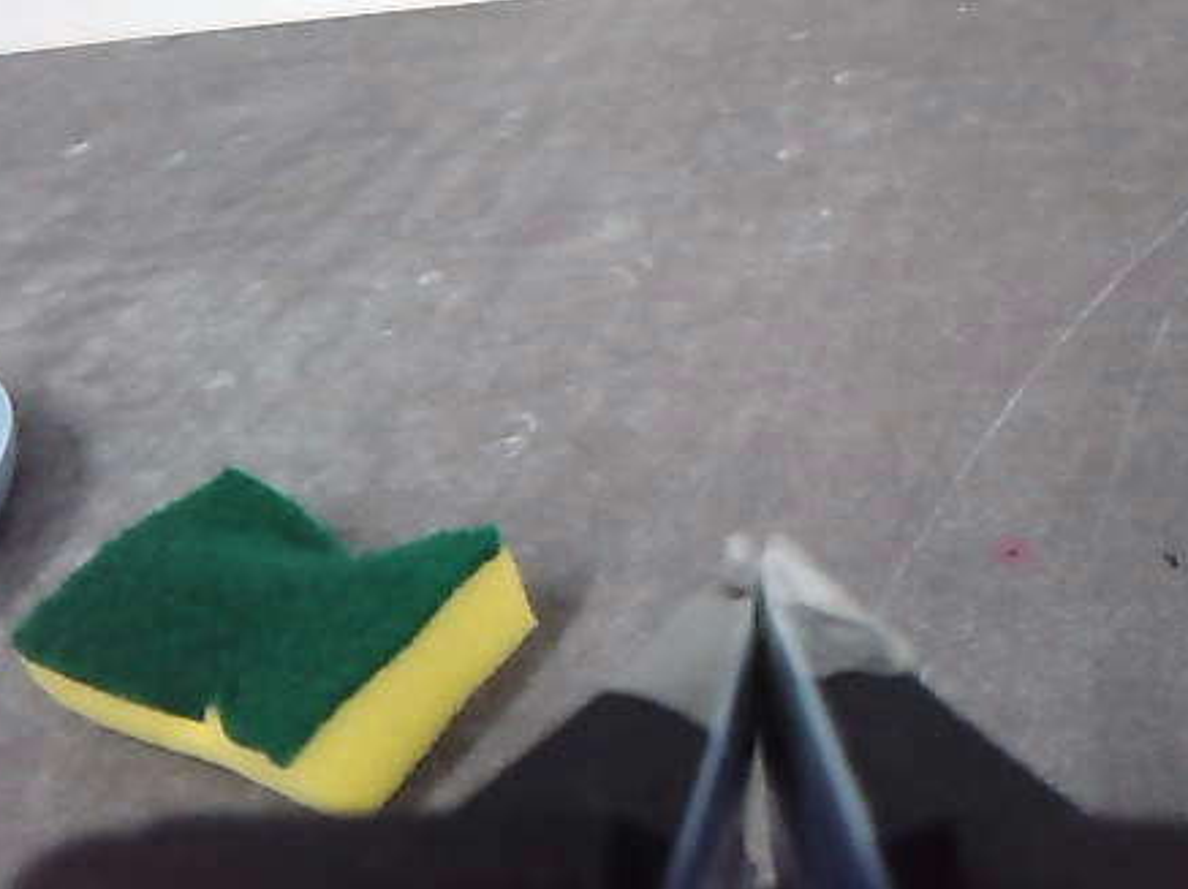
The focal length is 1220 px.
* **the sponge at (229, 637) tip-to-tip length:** 100 millimetres
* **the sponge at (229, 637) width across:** 61 millimetres
